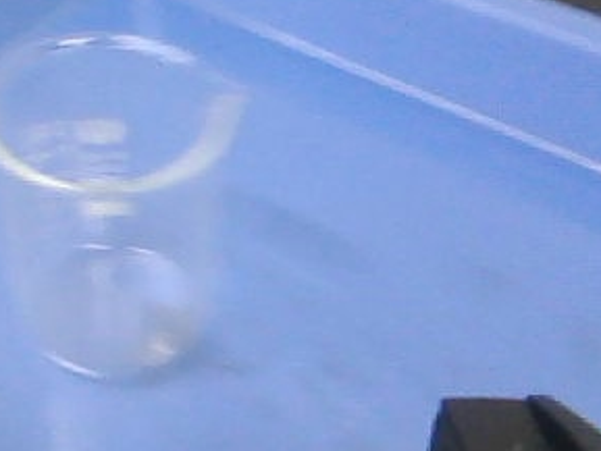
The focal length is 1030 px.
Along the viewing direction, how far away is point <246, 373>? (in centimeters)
23.0 cm.
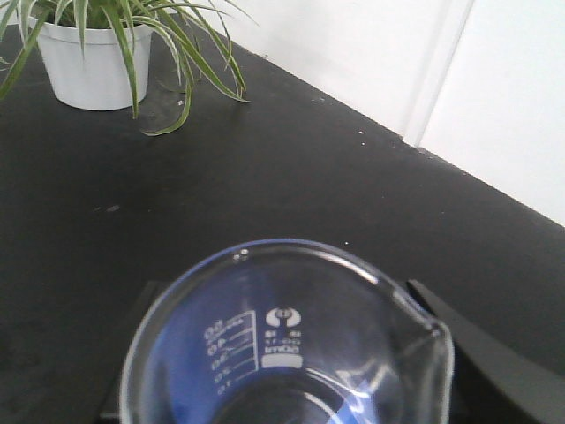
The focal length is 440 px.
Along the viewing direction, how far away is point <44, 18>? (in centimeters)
57.6 cm.
